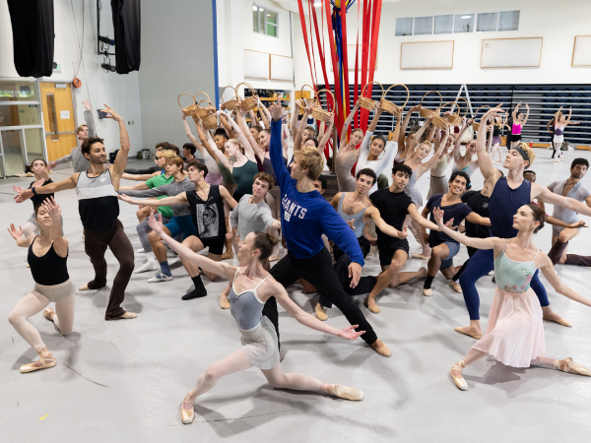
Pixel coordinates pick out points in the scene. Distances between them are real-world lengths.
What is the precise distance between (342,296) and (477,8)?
18.1 meters

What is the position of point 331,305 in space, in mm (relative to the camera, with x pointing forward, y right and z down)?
(4380, 345, 810)

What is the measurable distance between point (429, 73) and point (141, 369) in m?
18.4

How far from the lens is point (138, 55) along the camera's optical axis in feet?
40.2

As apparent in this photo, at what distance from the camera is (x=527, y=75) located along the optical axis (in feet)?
57.5

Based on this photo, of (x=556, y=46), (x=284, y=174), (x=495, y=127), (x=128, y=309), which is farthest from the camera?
(x=556, y=46)

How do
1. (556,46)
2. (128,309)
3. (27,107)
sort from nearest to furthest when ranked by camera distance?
(128,309)
(27,107)
(556,46)

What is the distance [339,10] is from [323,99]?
54.0 ft

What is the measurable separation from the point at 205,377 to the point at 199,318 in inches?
56.7

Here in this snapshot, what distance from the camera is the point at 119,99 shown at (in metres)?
13.8

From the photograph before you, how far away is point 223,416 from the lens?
2.82 meters

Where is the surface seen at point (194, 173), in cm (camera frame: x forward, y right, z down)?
(443, -99, -47)

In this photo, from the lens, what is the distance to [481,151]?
13.3 ft

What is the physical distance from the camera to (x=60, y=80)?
11873 millimetres

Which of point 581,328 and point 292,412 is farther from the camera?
point 581,328

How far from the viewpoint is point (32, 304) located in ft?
10.8

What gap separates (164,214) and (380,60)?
55.3 feet

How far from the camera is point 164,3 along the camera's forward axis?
13.4 m

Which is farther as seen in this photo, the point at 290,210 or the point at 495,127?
the point at 495,127

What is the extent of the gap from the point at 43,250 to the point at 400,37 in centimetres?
1877

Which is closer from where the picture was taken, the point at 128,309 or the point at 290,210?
the point at 290,210

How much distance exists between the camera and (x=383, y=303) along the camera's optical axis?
4504mm

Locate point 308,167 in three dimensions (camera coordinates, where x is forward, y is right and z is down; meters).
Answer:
(3.20, 0.09, -0.38)
